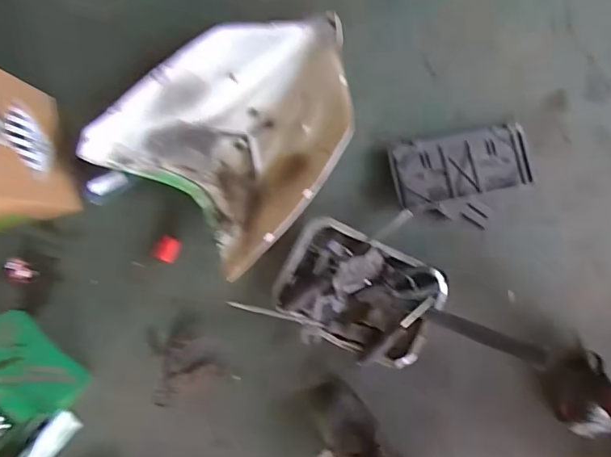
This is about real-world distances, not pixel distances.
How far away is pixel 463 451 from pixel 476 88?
773mm

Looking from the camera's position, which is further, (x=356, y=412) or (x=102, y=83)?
(x=102, y=83)

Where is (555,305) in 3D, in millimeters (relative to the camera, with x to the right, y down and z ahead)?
(504, 155, 932)

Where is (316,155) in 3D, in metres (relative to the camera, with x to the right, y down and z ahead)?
(0.022, -0.143, 0.905)

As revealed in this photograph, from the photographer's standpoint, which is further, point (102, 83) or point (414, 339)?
point (102, 83)

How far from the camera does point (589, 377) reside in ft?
2.958

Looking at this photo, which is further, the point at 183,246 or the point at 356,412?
the point at 183,246

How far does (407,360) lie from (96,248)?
65.9 cm

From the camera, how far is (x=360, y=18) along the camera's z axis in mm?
952

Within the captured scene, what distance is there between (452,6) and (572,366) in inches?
29.75

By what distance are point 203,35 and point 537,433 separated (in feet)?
3.500

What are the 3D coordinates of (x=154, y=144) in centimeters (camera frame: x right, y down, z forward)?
(-28.9, -16.2, 90.7)

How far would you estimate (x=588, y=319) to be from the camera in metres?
0.926

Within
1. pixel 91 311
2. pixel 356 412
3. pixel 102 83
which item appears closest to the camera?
pixel 356 412

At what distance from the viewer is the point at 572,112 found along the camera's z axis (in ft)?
3.035

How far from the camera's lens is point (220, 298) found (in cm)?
91.2

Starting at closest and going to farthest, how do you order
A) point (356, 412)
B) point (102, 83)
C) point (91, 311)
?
point (356, 412), point (91, 311), point (102, 83)

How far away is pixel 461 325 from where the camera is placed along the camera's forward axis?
935 millimetres

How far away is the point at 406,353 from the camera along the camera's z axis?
90.4cm

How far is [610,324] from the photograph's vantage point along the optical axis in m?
0.923

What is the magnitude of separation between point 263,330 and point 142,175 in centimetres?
38.5

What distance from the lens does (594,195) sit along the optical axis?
0.933m

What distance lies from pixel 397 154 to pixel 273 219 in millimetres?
276
